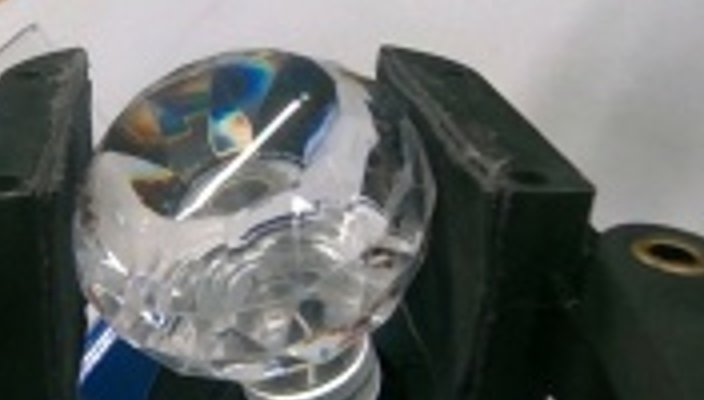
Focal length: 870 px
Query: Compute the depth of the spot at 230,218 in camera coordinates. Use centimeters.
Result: 7.6 centimeters
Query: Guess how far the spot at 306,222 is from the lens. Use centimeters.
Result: 7.6 centimeters
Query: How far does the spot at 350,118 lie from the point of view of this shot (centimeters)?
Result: 8.3 centimeters
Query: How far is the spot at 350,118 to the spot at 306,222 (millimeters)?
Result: 12 millimeters
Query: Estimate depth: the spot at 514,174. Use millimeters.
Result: 79 millimeters
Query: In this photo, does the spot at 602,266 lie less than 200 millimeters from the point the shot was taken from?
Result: yes
